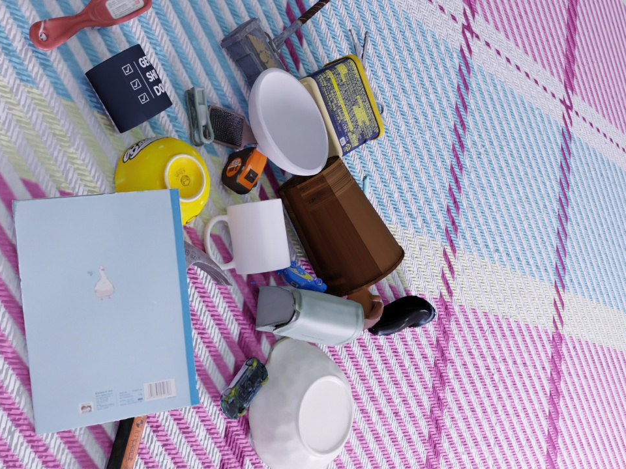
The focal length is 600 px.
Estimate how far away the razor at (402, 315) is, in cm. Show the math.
Opposite edges: (368, 328), (435, 311)
Physical size parallel to the image plane ≈ 11.5 cm
Size in the image = √((435 - 368)² + (328 - 311)²) = 69 px
Depth = focal length × physical size / size in the image = 600 × 11.5 / 69 = 100.0 cm
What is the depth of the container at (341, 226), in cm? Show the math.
Opposite edges: (299, 176), (366, 288)
Physical size parallel to the image plane ≈ 18.9 cm
Size in the image = √((366 - 299)² + (288 - 176)²) = 131 px
Depth = focal length × physical size / size in the image = 600 × 18.9 / 131 = 86.6 cm
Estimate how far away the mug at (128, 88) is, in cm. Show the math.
Opposite edges: (111, 56), (148, 120)
Physical size parallel to the image plane ≈ 8.7 cm
Size in the image = √((148 - 111)² + (120 - 56)²) = 74 px
Depth = focal length × physical size / size in the image = 600 × 8.7 / 74 = 70.5 cm
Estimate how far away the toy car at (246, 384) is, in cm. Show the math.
Opposite edges: (262, 362), (225, 416)
Physical size parallel to the image plane ≈ 8.7 cm
Size in the image = √((262 - 225)² + (416 - 362)²) = 65 px
Depth = focal length × physical size / size in the image = 600 × 8.7 / 65 = 80.3 cm
